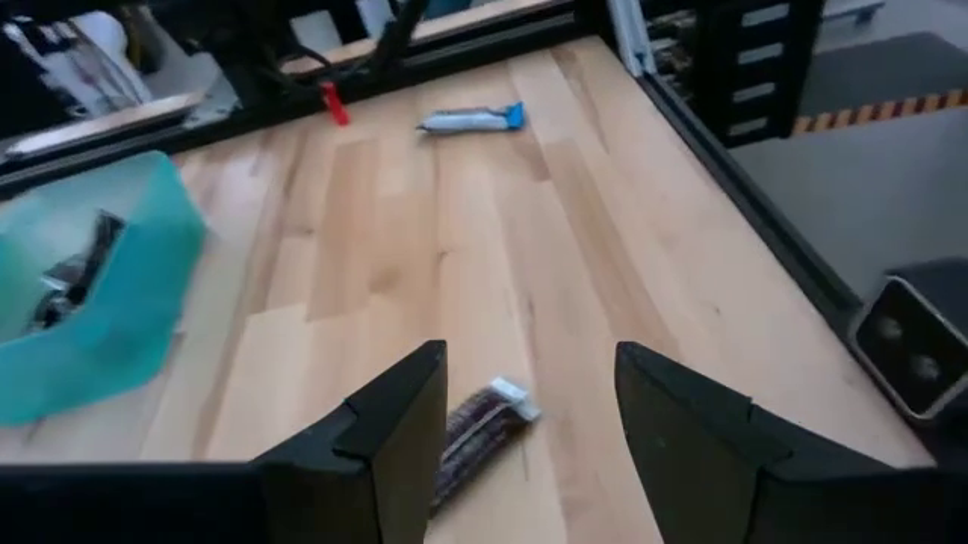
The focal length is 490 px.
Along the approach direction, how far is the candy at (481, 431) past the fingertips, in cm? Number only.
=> 8.6
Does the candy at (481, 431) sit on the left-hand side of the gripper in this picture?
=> Yes
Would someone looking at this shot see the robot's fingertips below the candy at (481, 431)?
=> No
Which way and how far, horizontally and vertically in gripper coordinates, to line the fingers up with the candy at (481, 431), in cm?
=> left: 1.3, down: 8.5
